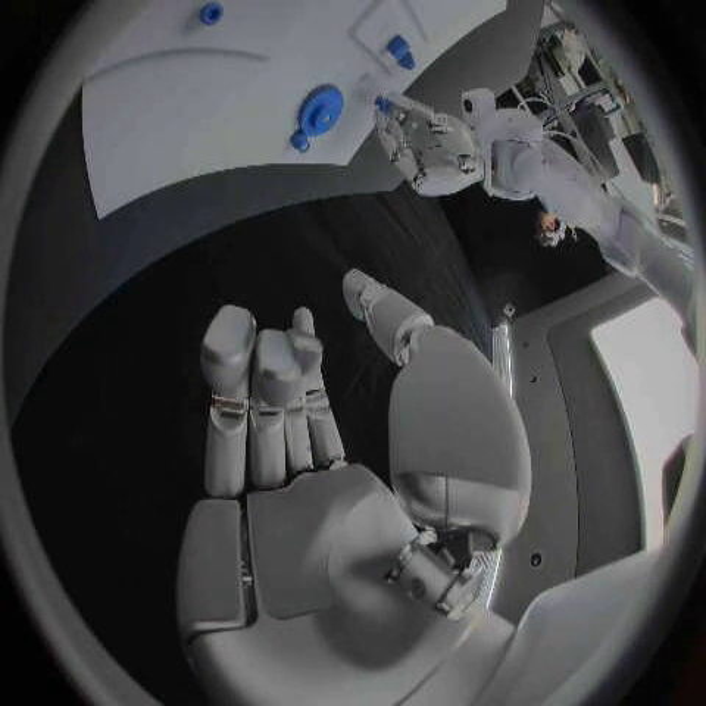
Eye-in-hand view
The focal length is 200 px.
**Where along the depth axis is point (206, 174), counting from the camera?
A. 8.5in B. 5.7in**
B. 5.7in

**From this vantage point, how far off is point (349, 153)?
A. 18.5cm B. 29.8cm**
B. 29.8cm

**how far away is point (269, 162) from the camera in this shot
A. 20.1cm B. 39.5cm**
A. 20.1cm

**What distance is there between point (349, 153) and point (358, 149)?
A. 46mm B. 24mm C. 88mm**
B. 24mm

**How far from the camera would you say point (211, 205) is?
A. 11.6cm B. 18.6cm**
B. 18.6cm

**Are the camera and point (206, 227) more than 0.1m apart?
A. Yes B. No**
A. Yes

